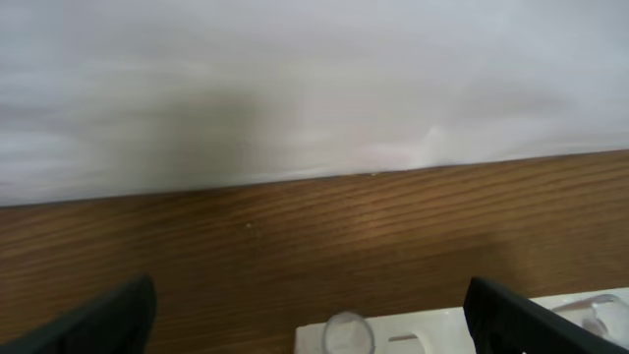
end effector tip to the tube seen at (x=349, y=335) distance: 14 cm
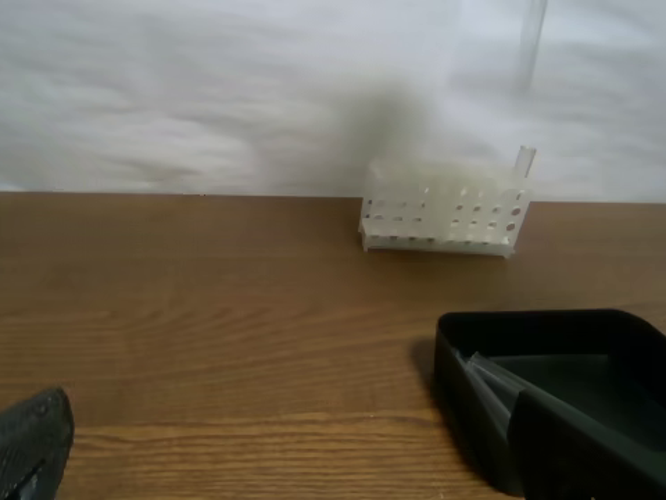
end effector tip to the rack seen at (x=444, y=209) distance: 45 cm
